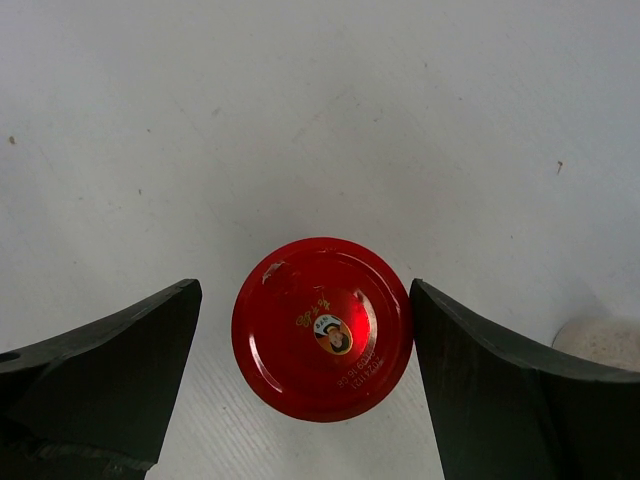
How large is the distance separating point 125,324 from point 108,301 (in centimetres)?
20.1

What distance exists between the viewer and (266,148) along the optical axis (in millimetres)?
289

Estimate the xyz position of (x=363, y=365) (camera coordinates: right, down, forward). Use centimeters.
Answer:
(1.5, 4.1, 13.6)

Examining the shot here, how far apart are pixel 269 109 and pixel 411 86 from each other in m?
0.110

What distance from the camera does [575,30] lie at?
30.5 centimetres

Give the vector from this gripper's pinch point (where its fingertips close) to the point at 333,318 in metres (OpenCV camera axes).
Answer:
(0.011, 0.009, -0.011)

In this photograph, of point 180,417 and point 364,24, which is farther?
point 364,24

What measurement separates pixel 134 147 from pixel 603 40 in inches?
14.60

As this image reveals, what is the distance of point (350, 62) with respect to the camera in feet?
0.985

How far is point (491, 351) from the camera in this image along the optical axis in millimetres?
82

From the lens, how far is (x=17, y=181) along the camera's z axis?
0.932 feet

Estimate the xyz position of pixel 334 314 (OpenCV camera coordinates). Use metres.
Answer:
(0.005, 0.024, 0.138)

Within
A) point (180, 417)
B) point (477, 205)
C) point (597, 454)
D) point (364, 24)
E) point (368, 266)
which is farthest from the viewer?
point (364, 24)

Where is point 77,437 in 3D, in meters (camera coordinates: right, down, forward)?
(-0.048, 0.038, 0.076)

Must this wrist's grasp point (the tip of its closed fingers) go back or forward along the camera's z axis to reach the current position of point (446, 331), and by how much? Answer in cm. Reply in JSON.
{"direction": "back", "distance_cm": 4.2}

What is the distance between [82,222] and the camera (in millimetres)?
280

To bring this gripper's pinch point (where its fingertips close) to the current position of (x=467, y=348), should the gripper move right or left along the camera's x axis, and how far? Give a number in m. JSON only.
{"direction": "right", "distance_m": 0.041}

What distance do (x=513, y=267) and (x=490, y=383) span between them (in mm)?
223

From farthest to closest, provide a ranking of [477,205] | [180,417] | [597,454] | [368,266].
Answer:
1. [477,205]
2. [180,417]
3. [368,266]
4. [597,454]

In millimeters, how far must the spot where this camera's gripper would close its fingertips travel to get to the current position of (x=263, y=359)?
30

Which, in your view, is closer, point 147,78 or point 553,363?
point 553,363

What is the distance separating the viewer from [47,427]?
0.223 ft

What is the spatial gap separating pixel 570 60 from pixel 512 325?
211mm

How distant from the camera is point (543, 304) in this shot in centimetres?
27.4

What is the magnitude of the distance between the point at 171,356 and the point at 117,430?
0.109 ft

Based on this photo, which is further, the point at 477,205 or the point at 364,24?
the point at 364,24

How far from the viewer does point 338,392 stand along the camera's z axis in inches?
5.30
